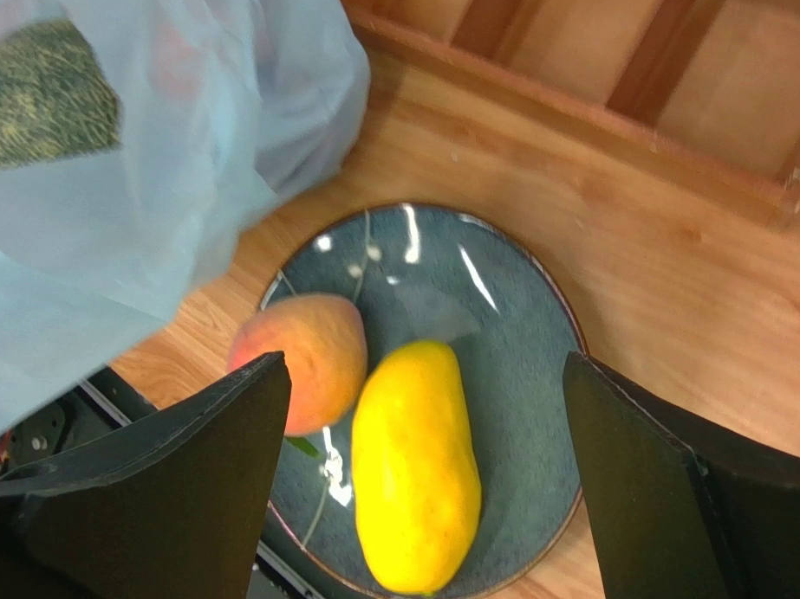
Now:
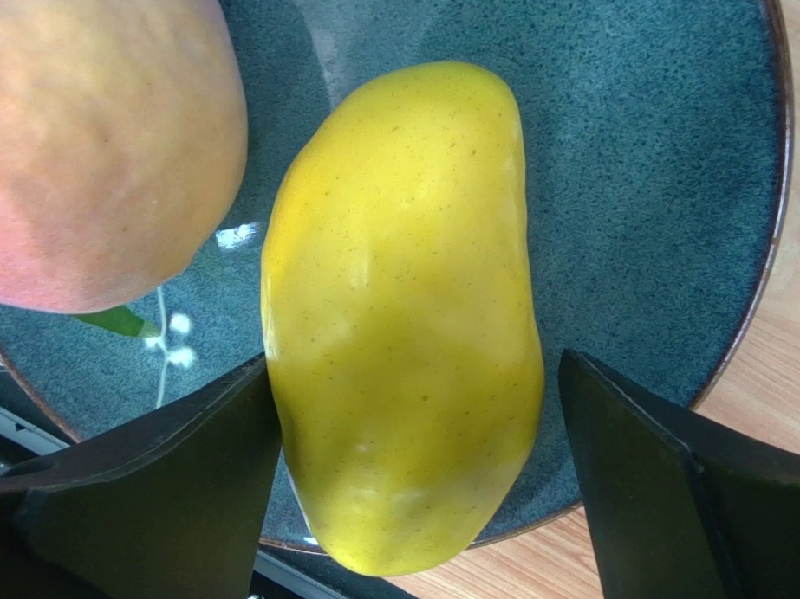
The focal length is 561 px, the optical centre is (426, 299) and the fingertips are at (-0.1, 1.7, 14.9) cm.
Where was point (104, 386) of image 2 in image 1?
[298, 494]
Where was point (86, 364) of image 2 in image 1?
[291, 481]
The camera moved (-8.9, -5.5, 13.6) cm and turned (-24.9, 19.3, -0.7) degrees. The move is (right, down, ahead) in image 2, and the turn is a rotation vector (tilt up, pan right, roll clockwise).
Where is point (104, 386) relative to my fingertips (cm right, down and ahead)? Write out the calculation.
Match in image 1: (298, 494)
Lens distortion: small
Corrected for the turn = (298, 494) rotated by (24.9, -19.3, 0.7) degrees = (84, 247)
Parallax in y = 247 - 386 = -139 px
Pixels from centre = 247 - 299 = -52 px
Depth = (focal length · move down - pixels from centre · move ahead) / parallax = (561 · (-5.5) - (-52) · 13.6) / (-139) = (-3085.5 - (-707.2)) / (-139) = -2378.3 / (-139) = 17.1 cm
Right of the camera = (x - centre x) · depth / focal length = (104 - 426) · 17.1 / 561 = -9.8 cm
Down from the camera = (y - centre y) · depth / focal length = (386 - 299) · 17.1 / 561 = 2.7 cm
From the fingertips = (right, down, depth) - fingertips = (-9.8, 2.7, 17.1) - (-0.1, 1.7, 14.9) = (-9.7, 1.0, 2.2) cm
Between the fingers? no
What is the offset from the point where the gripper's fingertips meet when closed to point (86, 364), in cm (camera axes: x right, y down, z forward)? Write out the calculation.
Match in image 1: (291, 481)
Lens distortion: small
Corrected for the turn = (291, 481) rotated by (24.9, -19.3, 0.7) degrees = (73, 233)
Parallax in y = 233 - 364 = -131 px
Pixels from centre = 233 - 299 = -66 px
Depth = (focal length · move down - pixels from centre · move ahead) / parallax = (561 · (-5.5) - (-66) · 13.6) / (-131) = (-3085.5 - (-897.6)) / (-131) = -2187.9 / (-131) = 16.7 cm
Right of the camera = (x - centre x) · depth / focal length = (86 - 426) · 16.7 / 561 = -10.1 cm
Down from the camera = (y - centre y) · depth / focal length = (364 - 299) · 16.7 / 561 = 1.9 cm
From the fingertips = (right, down, depth) - fingertips = (-10.1, 1.9, 16.7) - (-0.1, 1.7, 14.9) = (-10.0, 0.2, 1.8) cm
Between the fingers? no
